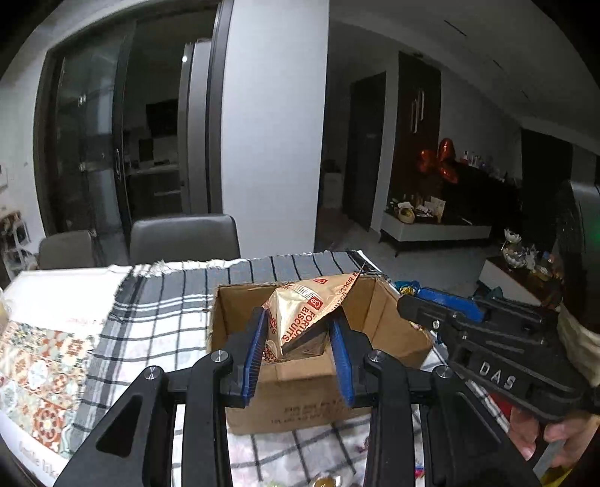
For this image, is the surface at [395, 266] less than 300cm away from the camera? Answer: Yes.
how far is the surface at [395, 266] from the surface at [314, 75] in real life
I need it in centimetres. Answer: 181.3cm.
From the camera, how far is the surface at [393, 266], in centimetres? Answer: 213.0cm.
